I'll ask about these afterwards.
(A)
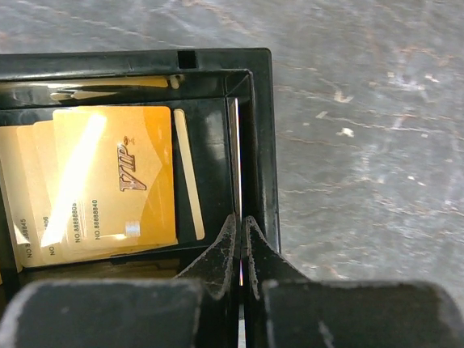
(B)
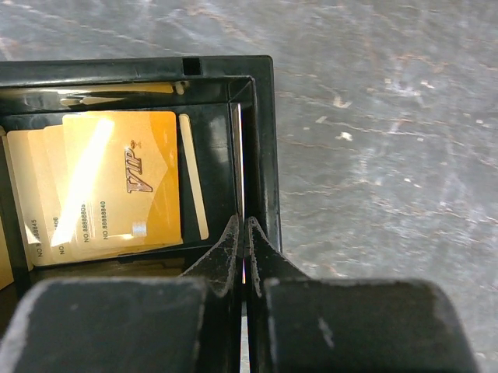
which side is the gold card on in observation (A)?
left
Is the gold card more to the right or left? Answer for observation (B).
left
